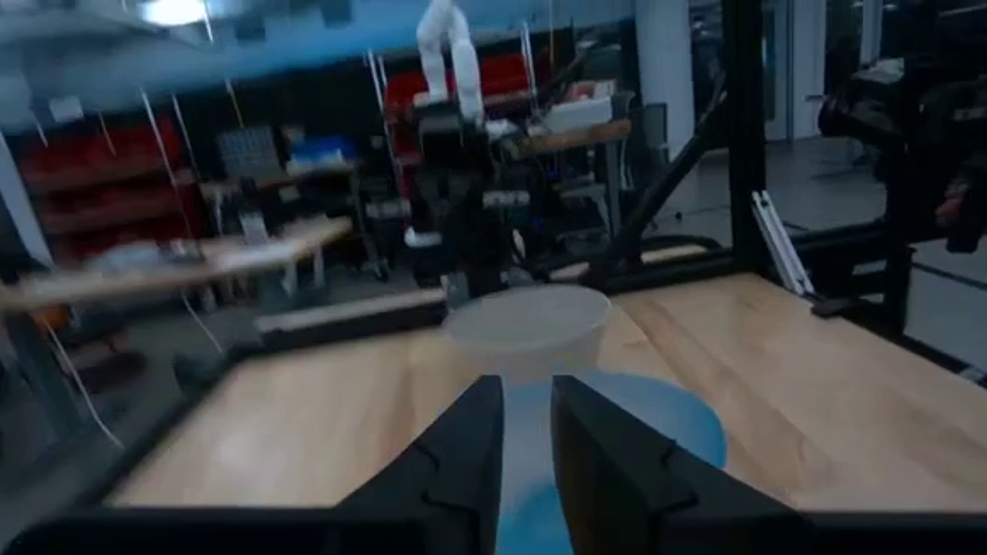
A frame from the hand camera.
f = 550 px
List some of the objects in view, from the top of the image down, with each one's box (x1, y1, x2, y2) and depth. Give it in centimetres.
- white box: [542, 97, 613, 134]; 240.6 cm
- wooden workbench: [515, 119, 632, 158]; 230.5 cm
- white bowl: [443, 285, 610, 384]; 59.8 cm

